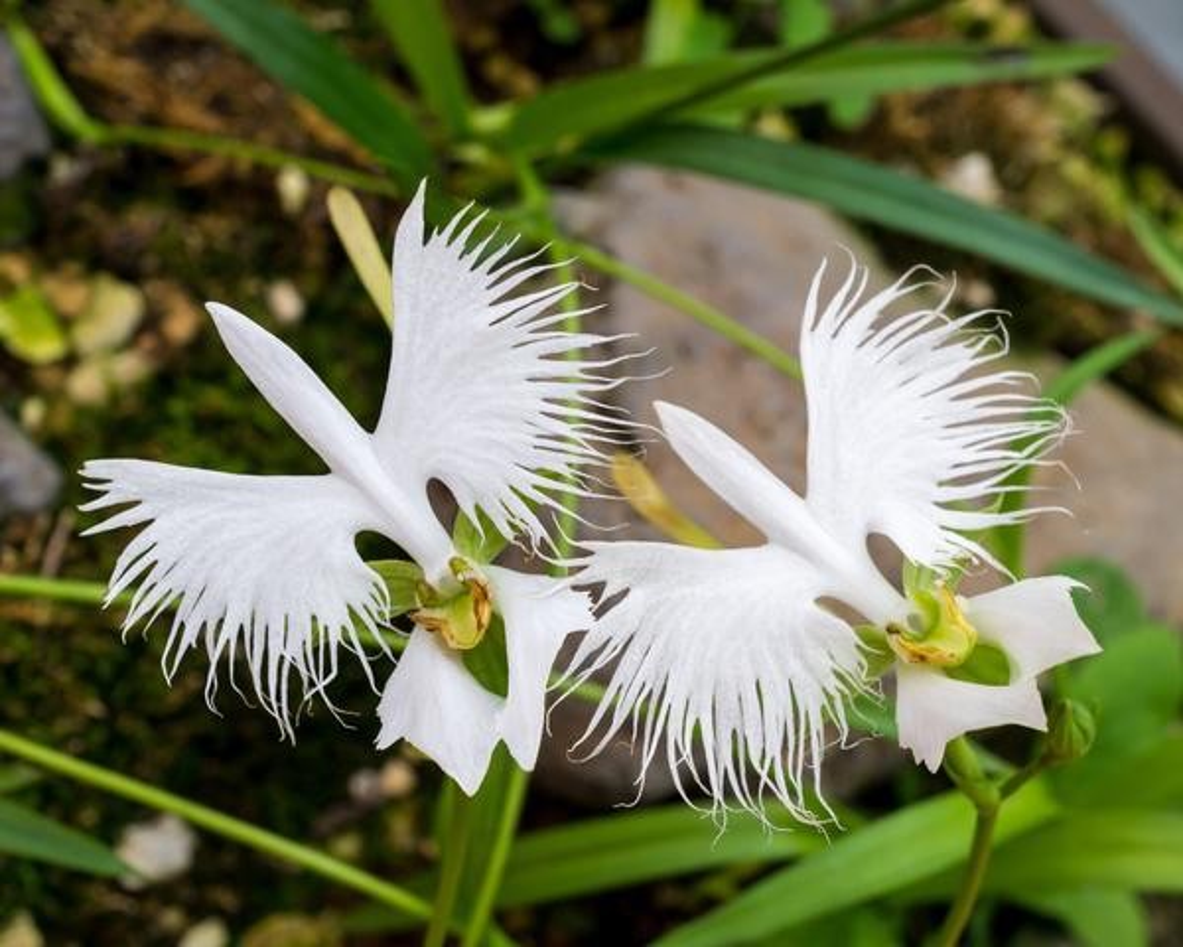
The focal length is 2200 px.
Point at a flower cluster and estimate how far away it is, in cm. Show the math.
Location: (659, 606)
Opposite edges: (91, 504), (1069, 582)
Apparent size = sqrt((1069 - 91)**2 + (582 - 504)**2) = 981 px
Real size ~ 5.9 cm
Depth = focal length * real size / apparent size = 2200 * 5.9 / 981 = 13.2 cm
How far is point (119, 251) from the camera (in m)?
0.208
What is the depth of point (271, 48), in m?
0.192
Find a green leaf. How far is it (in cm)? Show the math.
Location: (783, 85)
Opposite edges: (511, 121), (1103, 50)
Apparent size = sqrt((1103 - 511)**2 + (121 - 50)**2) = 596 px
Real size ~ 5.7 cm
Depth = focal length * real size / apparent size = 2200 * 5.7 / 596 = 21.0 cm
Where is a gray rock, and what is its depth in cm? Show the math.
Location: (702, 375)
Opposite edges: (649, 796), (726, 186)
Apparent size = sqrt((726 - 649)**2 + (796 - 186)**2) = 615 px
Real size ~ 6.2 cm
Depth = focal length * real size / apparent size = 2200 * 6.2 / 615 = 22.2 cm
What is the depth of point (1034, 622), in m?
0.132
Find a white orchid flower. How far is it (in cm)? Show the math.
Location: (379, 478)
Opposite edges: (208, 697), (568, 289)
Apparent size = sqrt((568 - 208)**2 + (697 - 289)**2) = 544 px
Real size ~ 3.3 cm
Depth = focal length * real size / apparent size = 2200 * 3.3 / 544 = 13.3 cm
